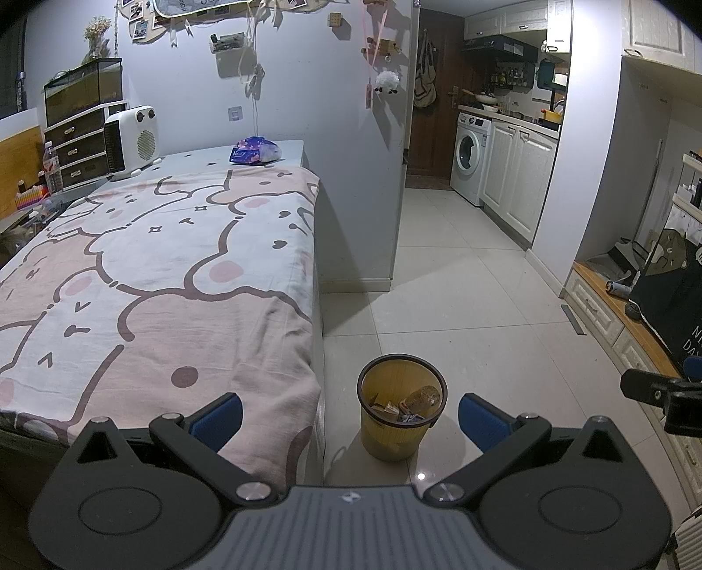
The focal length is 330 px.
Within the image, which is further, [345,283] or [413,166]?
[413,166]

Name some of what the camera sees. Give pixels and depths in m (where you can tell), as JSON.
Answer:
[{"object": "bed", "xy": [166, 262], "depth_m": 0.380}, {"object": "clear plastic bottle", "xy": [423, 398]}, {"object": "purple packet", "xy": [256, 150], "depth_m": 0.756}, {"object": "floor tiles", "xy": [461, 307], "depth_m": 1.559}, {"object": "yellow bin", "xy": [402, 415]}]

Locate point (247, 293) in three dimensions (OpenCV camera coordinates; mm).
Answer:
(-107, -29, 326)

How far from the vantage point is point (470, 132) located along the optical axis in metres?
2.47

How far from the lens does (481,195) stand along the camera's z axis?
2562 mm

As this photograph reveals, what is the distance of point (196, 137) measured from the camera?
1.04m

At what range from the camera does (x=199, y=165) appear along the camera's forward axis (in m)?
0.82

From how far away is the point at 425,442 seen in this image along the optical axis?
1010 mm

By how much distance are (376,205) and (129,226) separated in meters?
1.05

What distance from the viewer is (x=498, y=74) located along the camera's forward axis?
2.38 metres

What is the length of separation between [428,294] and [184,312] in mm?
1436

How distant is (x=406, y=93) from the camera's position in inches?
40.53

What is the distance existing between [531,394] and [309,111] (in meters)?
1.40

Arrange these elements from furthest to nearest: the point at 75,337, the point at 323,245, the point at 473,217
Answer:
the point at 473,217 → the point at 323,245 → the point at 75,337

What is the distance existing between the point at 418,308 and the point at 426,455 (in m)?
0.75

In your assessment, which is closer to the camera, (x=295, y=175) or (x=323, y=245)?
(x=295, y=175)

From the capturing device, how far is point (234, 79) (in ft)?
3.02

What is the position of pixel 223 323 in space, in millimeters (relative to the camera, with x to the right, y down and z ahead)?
(-120, 2, 292)
